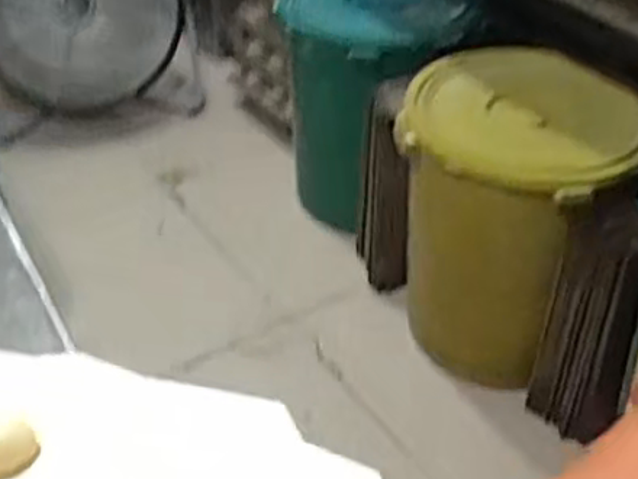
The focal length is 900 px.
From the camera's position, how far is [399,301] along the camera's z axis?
1.984 m

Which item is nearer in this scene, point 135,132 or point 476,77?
point 476,77

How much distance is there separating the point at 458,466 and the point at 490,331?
0.821 ft

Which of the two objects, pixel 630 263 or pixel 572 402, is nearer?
pixel 630 263

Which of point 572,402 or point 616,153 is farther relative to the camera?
point 572,402

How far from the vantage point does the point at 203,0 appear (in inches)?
100.52

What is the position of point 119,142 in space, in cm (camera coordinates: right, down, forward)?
(-51.6, -24.9, 230.6)

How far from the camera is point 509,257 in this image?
1.539m

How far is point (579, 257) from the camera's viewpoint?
1439 mm

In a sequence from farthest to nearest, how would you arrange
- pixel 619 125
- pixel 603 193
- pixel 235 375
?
pixel 235 375 → pixel 619 125 → pixel 603 193

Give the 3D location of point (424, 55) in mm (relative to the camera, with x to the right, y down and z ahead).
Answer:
(218, -381, 1857)

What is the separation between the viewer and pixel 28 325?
0.775m

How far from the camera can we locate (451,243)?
1.513 metres

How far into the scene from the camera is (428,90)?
1.623m

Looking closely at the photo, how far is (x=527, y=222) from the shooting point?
1.471 m

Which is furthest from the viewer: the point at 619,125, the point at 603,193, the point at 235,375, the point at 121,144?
the point at 121,144

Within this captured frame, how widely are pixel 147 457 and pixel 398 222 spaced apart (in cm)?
123.3

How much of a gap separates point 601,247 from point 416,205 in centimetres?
29.1

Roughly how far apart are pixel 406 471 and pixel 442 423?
0.357 feet

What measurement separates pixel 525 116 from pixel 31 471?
116.0cm

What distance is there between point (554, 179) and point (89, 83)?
1.664 metres

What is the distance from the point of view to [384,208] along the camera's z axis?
1844 mm

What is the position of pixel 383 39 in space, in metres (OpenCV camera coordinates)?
(0.131, -0.405, 1.813)
